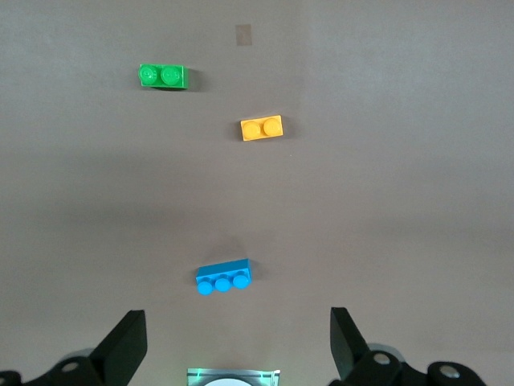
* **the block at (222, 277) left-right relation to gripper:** left
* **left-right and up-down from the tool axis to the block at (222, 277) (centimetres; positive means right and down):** -5.6, 11.1
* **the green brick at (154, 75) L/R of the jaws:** left
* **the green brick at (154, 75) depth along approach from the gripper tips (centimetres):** 29.6
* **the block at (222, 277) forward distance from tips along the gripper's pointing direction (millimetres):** 369
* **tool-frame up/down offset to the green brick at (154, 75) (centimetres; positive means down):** -20.9
